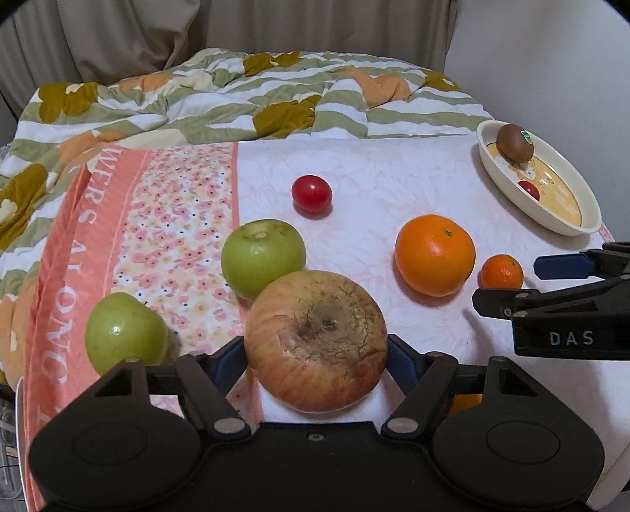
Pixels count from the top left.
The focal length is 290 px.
What depth does the camera see the point at column 331, row 325 at? Answer: 12.3 centimetres.
Report the point-to-point distance between the point at column 565, row 223 and the point at column 331, row 325. Answer: 26.6 centimetres.
At what distance from the camera does the point at column 324, row 399 appear? Answer: 11.3 centimetres.
Which one is farther, camera-wise: the point at column 417, row 105 or the point at column 349, row 251? Answer: The point at column 417, row 105.
Given the point at column 565, row 223 and the point at column 190, row 45, return the one closer to the camera. Answer: The point at column 565, row 223.
What distance separates the point at column 324, row 399 from the point at column 526, row 467? Answer: 8.6 centimetres.
What's the distance from my viewpoint to the point at column 526, row 467? Answer: 3.8 centimetres.
